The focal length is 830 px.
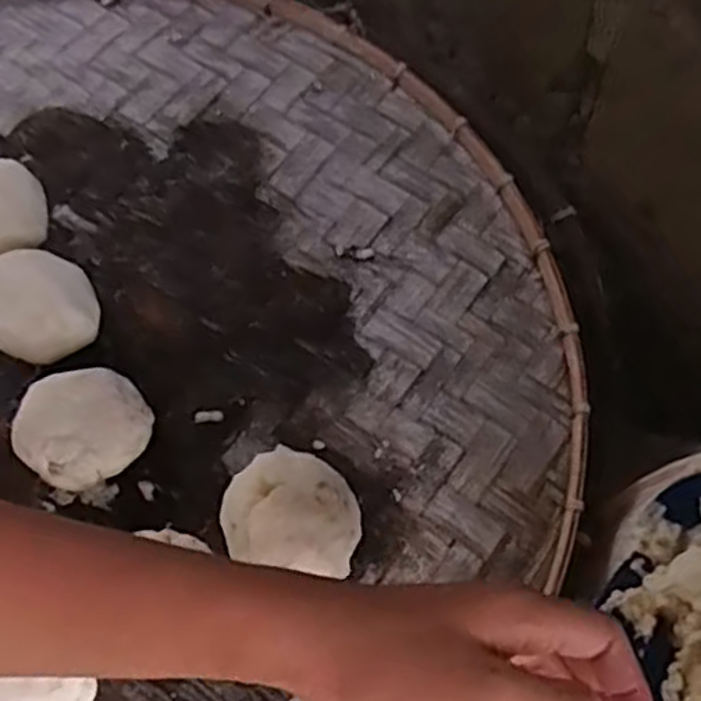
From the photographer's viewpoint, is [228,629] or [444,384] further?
[444,384]

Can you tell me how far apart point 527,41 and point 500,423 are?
0.291 m

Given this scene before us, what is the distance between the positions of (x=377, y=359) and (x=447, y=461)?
8.5cm

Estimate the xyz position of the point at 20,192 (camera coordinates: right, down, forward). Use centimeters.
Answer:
(-22.5, -10.8, 56.2)

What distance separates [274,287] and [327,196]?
0.289 feet

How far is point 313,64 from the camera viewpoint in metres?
0.679

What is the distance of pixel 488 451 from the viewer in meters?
0.544

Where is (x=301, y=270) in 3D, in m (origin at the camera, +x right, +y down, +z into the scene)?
(-0.036, -0.057, 0.596)

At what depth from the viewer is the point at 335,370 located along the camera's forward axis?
0.562 meters

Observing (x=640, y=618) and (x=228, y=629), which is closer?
(x=228, y=629)

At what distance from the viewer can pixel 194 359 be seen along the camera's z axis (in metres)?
0.555

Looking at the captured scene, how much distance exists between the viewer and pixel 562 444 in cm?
55.2

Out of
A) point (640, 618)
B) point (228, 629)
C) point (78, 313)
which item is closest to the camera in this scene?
point (228, 629)

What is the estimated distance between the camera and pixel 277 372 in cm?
55.7

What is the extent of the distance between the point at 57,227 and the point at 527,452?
14.62 inches

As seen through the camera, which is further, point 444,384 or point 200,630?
point 444,384

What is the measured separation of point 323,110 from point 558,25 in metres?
0.183

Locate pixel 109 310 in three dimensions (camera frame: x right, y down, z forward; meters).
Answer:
(-0.169, -0.028, 0.575)

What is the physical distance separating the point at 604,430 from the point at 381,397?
19.6cm

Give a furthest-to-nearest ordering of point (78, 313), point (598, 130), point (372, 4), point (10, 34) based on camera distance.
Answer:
point (372, 4) > point (10, 34) > point (598, 130) > point (78, 313)

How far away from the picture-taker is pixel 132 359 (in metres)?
0.553

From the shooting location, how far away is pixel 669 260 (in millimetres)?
597

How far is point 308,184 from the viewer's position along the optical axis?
62.8 cm
